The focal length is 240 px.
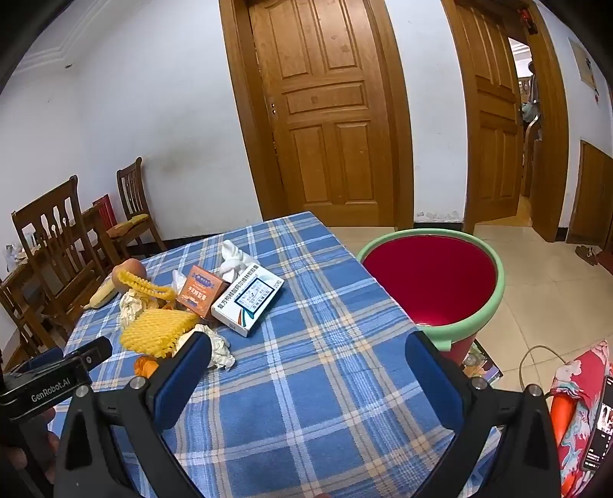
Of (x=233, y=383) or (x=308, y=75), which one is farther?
(x=308, y=75)

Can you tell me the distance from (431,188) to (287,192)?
3.300ft

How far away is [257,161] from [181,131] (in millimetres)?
645

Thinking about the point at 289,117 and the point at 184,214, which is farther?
the point at 184,214

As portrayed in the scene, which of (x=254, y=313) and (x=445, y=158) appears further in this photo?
(x=445, y=158)

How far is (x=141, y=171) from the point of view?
58.54 inches

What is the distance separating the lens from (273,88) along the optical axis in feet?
4.091

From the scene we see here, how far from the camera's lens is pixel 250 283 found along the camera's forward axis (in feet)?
0.912

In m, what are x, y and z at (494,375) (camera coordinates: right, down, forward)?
(0.419, 0.245, 0.356)

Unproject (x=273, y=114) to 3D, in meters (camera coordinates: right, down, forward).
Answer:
(-0.228, -1.043, 1.360)

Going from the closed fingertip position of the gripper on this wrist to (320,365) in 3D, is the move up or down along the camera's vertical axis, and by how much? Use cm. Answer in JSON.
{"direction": "down", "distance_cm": 5.5}

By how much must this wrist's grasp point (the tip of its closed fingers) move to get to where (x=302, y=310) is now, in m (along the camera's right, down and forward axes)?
(-0.006, 0.014, 0.142)

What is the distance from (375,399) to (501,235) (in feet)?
5.929

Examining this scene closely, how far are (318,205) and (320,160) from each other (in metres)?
0.331

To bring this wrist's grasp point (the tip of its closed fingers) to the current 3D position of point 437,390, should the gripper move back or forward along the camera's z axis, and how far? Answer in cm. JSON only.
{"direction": "back", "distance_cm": 6.0}

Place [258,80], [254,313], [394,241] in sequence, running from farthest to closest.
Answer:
[258,80], [394,241], [254,313]

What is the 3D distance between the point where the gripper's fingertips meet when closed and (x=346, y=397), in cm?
8.9

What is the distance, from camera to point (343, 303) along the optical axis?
27.0cm

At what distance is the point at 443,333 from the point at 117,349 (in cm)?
43.9

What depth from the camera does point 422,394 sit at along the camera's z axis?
0.157 metres

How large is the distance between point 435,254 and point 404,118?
1.013 metres

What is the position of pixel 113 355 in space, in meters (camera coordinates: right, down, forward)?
(-0.276, 0.128, 0.233)

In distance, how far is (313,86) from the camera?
1.194m

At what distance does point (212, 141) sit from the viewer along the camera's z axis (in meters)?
1.301

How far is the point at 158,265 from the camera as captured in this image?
0.442m

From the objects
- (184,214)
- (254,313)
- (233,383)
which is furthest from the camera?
(184,214)
